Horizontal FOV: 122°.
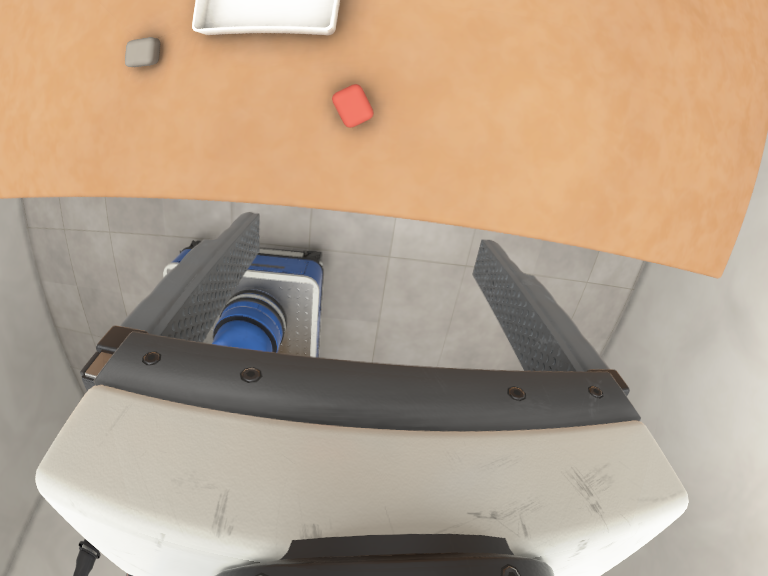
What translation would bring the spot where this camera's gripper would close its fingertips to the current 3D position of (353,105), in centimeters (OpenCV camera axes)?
(-2.5, -17.0, 14.8)

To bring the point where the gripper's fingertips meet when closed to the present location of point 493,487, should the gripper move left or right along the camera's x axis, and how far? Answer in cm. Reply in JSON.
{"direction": "right", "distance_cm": 2.7}

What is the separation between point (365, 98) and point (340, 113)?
0.032m

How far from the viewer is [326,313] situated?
1458 mm

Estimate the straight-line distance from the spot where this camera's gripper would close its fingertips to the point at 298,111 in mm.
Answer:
263

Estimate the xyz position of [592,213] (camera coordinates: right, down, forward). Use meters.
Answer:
(0.298, -0.107, 0.452)

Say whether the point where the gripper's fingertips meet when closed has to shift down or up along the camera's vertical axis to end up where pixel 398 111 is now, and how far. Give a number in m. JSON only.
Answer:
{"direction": "up", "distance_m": 0.178}

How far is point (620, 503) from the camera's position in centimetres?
4.9

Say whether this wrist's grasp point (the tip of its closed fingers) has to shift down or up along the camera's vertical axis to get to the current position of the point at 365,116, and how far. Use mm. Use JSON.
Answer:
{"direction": "up", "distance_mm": 160}

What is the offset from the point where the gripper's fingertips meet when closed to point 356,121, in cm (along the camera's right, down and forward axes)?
(-2.2, -15.5, 15.7)

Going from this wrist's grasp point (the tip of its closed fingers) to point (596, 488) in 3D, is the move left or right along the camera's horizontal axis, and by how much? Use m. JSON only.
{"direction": "right", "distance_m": 0.048}

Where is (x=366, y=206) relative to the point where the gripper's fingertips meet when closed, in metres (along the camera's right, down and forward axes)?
(-0.014, -0.075, 0.232)

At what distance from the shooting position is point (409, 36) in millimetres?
339

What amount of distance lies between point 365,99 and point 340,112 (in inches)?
1.20

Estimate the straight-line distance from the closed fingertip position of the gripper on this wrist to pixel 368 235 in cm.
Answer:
111.0

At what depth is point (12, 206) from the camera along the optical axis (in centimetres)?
103.2

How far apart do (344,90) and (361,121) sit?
4.0 centimetres

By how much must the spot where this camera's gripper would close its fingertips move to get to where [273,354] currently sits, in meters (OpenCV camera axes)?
(-0.017, 0.040, -0.129)

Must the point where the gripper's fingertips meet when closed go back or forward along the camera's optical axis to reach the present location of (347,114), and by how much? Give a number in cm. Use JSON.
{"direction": "forward", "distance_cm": 15.2}

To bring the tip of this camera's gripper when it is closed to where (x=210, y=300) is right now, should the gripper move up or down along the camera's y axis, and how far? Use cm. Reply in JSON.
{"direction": "down", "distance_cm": 3.0}
